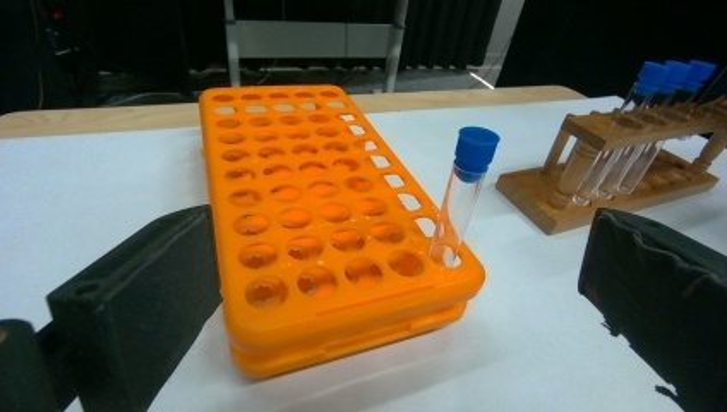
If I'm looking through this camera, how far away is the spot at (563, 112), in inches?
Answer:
20.0in
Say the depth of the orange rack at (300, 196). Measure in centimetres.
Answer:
21.6cm
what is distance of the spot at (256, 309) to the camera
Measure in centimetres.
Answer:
15.3cm
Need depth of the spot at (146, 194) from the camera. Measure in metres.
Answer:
0.271m
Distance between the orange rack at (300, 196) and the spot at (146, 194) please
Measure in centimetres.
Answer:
13.4cm
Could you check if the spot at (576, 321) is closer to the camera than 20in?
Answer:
yes
